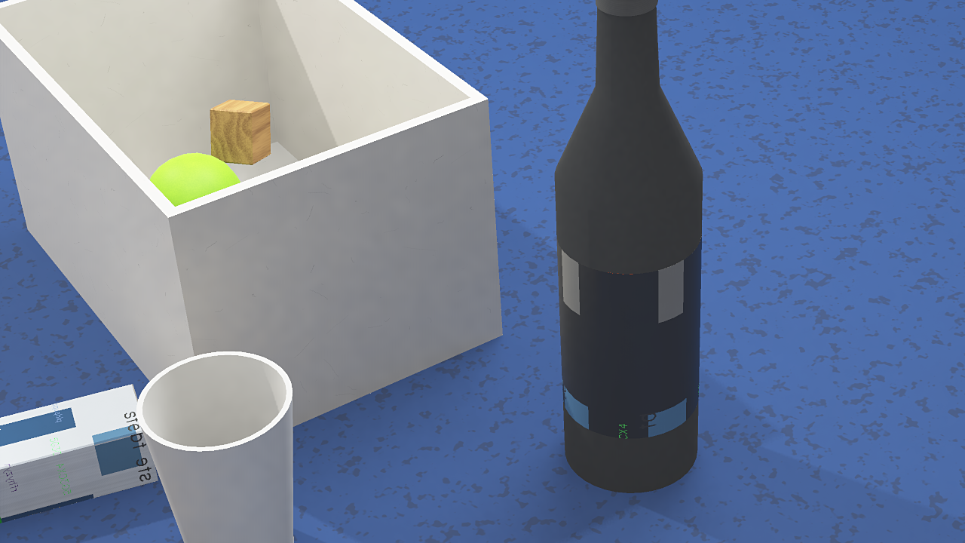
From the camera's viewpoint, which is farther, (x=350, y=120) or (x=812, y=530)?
(x=350, y=120)

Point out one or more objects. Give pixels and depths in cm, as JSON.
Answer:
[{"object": "cup", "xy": [232, 473], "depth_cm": 89.2}]

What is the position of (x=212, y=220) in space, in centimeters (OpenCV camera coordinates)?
(-14.4, -2.7, 95.2)

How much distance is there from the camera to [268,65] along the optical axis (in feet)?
4.195

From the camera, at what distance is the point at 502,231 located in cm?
121.1

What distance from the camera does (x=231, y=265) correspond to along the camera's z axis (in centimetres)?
97.3

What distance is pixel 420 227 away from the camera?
1.036 metres

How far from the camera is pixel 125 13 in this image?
1199 millimetres

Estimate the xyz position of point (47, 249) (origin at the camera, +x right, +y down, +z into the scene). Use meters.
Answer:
(-0.296, -0.015, 1.214)

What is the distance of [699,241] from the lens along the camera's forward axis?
36.40 inches

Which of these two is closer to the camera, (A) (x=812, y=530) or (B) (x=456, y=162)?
(A) (x=812, y=530)

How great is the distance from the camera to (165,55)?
123.1 centimetres

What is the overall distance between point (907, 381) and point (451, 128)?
1.017 feet

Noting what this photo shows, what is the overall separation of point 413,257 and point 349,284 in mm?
43

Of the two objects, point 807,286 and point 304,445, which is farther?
point 807,286

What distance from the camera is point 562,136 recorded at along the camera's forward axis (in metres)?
1.308

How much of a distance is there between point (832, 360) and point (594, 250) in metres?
0.242

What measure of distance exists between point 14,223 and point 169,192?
0.659 ft
